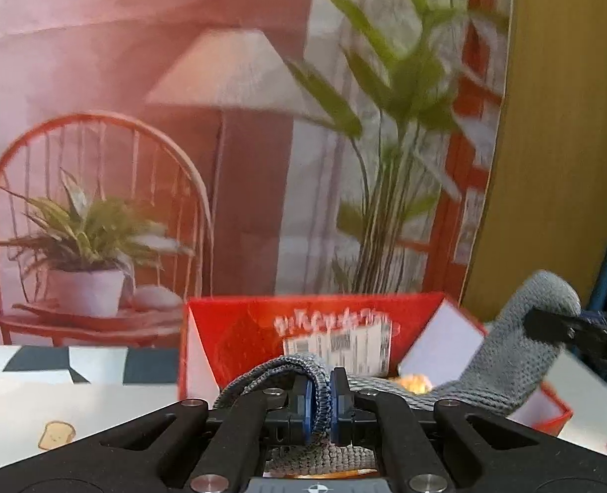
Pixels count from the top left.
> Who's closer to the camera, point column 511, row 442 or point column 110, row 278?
Point column 511, row 442, by the look of it.
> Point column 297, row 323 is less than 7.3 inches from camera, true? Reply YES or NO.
NO
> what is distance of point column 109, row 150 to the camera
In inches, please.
19.1 inches or so.
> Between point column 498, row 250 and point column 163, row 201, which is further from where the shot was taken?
That's point column 498, row 250.
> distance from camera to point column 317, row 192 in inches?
About 23.2 inches.
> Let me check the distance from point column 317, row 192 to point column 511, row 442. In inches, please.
They're about 21.2 inches apart.
